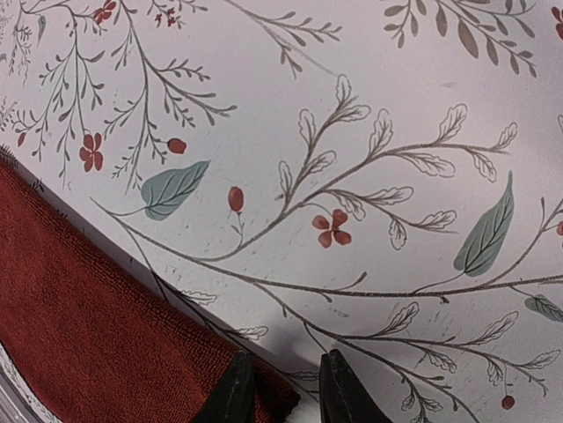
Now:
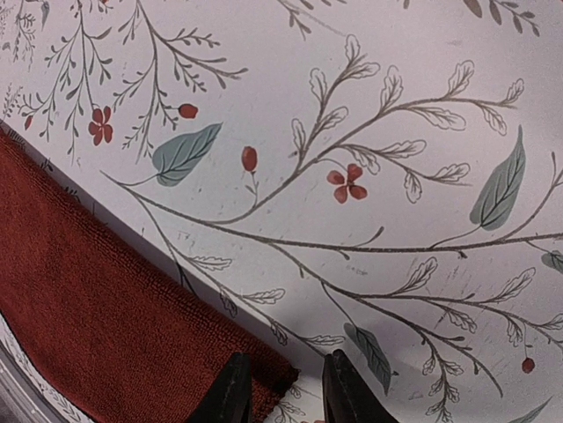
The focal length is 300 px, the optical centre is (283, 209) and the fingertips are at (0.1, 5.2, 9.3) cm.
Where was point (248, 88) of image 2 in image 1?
[237, 127]
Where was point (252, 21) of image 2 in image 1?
[243, 56]
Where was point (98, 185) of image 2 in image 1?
[88, 212]
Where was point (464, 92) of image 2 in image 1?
[455, 137]
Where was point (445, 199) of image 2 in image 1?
[430, 246]
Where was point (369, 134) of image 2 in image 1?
[355, 179]
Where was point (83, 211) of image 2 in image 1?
[79, 236]
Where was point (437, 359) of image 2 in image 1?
[416, 397]
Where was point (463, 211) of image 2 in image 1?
[447, 258]
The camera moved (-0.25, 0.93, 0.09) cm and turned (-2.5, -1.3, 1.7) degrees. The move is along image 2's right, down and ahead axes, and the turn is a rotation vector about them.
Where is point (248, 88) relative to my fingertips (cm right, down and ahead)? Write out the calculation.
In image 1: (237, 127)
Lens distortion: too large to triangulate
Depth ≈ 9.5 cm
Right of the camera ≈ -1.2 cm
Down from the camera ≈ -4.1 cm
Offset = (right, down, depth) − fingertips = (-1.2, -4.1, 9.5) − (0.1, 5.2, 9.3) = (-1.3, -9.3, 0.2) cm
Between the fingers? no
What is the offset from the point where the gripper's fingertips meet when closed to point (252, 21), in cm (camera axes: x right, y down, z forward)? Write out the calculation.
In image 1: (243, 56)
Lens distortion: too large to triangulate
Depth ≈ 9.2 cm
Right of the camera ≈ -1.1 cm
Down from the camera ≈ -6.7 cm
Offset = (right, down, depth) − fingertips = (-1.1, -6.7, 9.2) − (0.1, 5.2, 9.3) = (-1.2, -11.9, -0.1) cm
Between the fingers? no
